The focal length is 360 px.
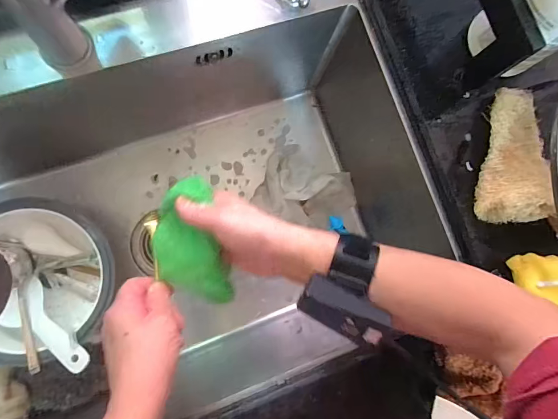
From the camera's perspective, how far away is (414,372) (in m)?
0.37

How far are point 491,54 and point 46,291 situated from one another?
0.59m

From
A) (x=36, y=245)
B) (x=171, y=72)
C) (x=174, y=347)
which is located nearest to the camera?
(x=174, y=347)

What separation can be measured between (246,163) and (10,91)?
0.32m

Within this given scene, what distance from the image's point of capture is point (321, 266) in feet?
1.00

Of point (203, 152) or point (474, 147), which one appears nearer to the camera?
point (474, 147)

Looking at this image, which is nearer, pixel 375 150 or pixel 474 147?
pixel 474 147

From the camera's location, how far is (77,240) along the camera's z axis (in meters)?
0.51

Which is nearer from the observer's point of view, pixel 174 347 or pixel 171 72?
pixel 174 347

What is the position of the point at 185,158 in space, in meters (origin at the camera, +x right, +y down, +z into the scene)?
(-0.150, -0.081, 0.576)

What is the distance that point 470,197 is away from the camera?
15.19 inches

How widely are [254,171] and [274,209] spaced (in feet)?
0.24

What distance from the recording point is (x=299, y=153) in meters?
0.59

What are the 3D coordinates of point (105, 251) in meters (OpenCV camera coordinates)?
(-0.222, 0.054, 0.458)

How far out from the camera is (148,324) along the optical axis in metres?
0.29

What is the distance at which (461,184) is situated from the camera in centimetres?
39.1

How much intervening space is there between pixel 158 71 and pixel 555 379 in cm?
69.0

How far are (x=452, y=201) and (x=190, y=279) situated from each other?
0.29 meters

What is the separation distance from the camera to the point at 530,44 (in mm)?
312

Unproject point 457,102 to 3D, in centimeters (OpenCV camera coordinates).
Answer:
(19.9, -11.9, 39.9)

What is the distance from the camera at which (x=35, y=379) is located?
1.597 ft

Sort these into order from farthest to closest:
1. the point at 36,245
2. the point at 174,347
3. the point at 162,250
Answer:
the point at 36,245 > the point at 162,250 > the point at 174,347

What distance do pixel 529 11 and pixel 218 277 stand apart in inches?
14.76
